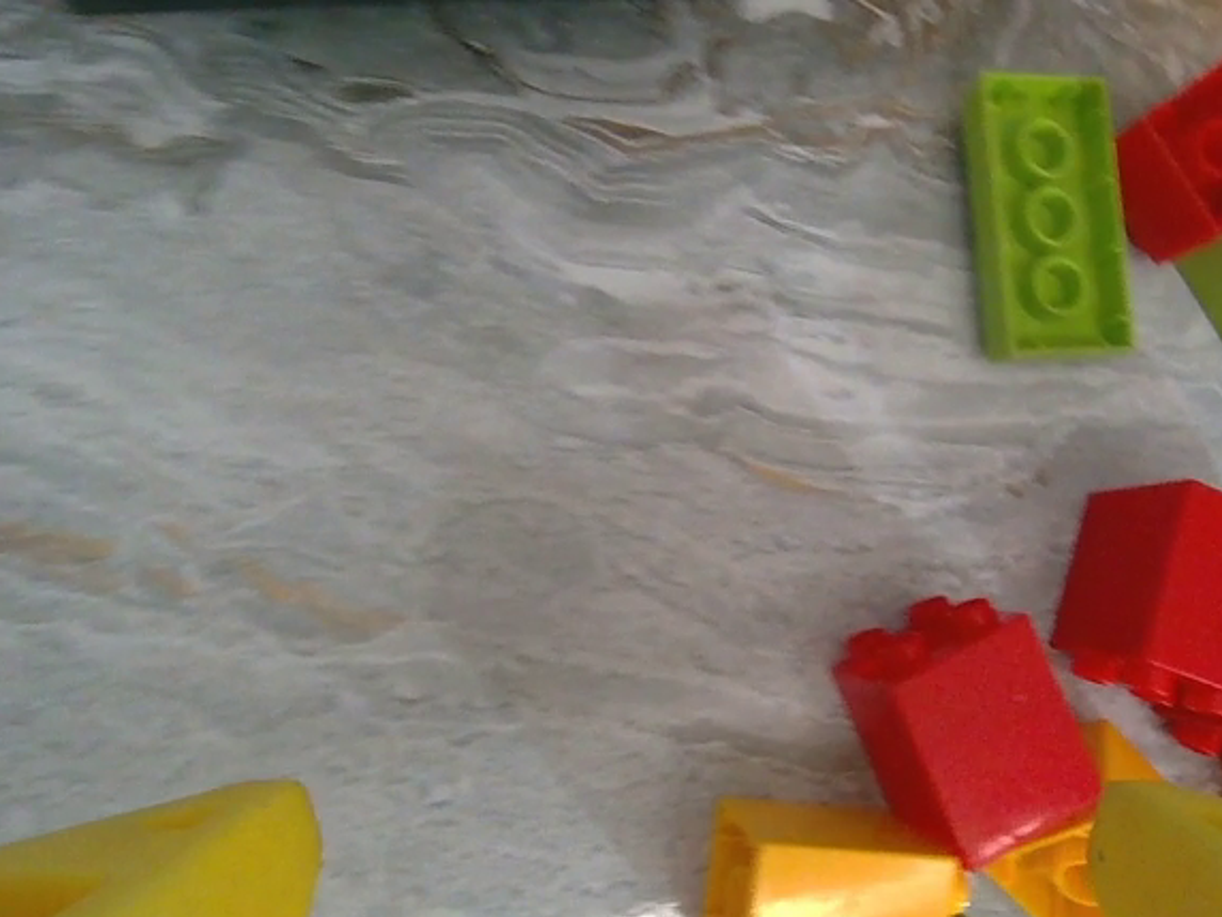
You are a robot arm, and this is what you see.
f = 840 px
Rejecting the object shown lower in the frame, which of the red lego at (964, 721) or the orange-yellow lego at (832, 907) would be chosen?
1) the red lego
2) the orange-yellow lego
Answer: 1)
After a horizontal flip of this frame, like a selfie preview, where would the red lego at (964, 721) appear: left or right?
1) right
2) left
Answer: 2)
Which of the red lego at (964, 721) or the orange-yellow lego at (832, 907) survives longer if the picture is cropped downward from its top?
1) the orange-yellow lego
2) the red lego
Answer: 1)
